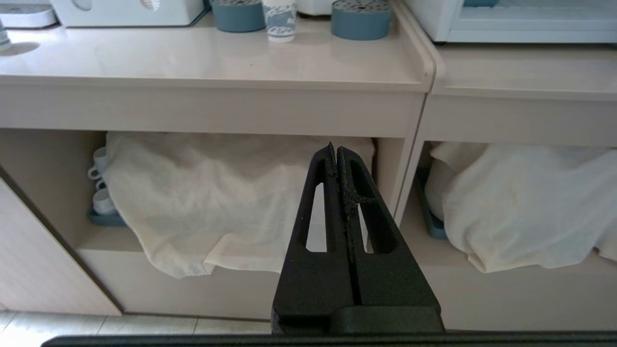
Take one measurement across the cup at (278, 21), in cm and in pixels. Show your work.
Real size: about 5.5 cm
Endpoints: (265, 21), (295, 21)
Size in the image = 295 - 265 = 30 px
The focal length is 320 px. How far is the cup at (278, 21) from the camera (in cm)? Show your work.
Depth = focal length * real size / size in the image = 320 * 5.5 / 30 = 58.7 cm
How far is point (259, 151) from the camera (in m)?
0.808
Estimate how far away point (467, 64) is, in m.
0.521
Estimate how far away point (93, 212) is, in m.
0.875
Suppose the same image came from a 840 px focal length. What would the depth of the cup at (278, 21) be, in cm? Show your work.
Depth = focal length * real size / size in the image = 840 * 5.5 / 30 = 154.0 cm
